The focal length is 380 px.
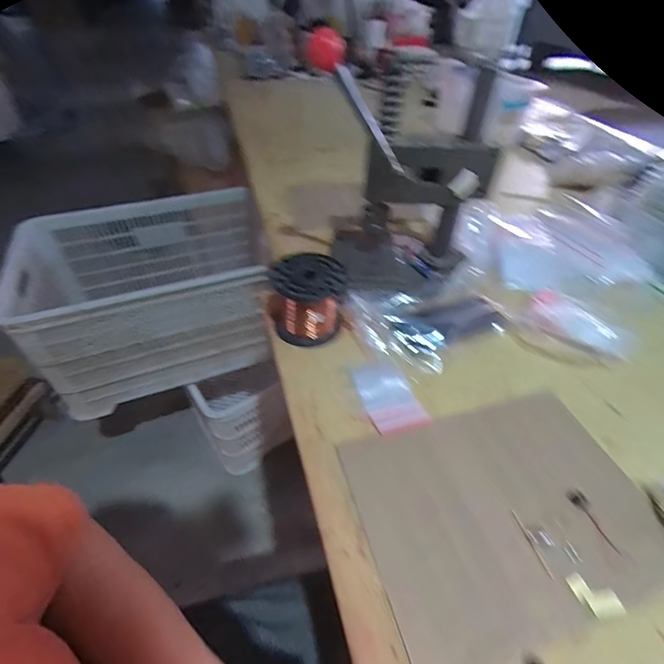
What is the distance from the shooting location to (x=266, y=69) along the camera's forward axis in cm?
195.7

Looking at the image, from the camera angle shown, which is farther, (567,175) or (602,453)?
(567,175)

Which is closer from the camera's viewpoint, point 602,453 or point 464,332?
point 602,453

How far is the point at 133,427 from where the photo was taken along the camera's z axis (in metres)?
1.209

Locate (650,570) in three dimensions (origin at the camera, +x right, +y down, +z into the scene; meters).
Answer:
(0.273, 0.205, 0.325)

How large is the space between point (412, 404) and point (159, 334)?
600mm

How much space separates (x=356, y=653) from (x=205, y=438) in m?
1.036

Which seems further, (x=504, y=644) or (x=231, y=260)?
(x=231, y=260)

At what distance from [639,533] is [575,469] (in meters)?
0.068

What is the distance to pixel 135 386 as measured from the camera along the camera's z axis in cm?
88.1

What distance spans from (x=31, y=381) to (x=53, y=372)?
534mm

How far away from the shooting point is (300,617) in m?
0.465

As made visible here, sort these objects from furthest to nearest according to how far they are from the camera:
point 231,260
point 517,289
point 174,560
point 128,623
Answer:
point 231,260 > point 174,560 > point 517,289 > point 128,623

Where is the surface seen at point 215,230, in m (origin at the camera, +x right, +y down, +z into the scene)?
(-0.346, -0.303, 1.128)

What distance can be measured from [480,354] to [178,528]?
1008 mm

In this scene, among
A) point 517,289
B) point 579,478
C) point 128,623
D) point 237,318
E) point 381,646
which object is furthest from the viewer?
point 237,318

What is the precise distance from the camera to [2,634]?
22.0cm

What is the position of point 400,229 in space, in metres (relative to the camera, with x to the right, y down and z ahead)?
(0.141, -0.209, 0.773)

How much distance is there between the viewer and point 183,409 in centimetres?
128.8

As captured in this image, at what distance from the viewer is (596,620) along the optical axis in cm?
30.0

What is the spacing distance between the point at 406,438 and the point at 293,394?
138 mm

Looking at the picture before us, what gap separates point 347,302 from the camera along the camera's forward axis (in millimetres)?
535

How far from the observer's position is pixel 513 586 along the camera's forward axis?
31.8 centimetres
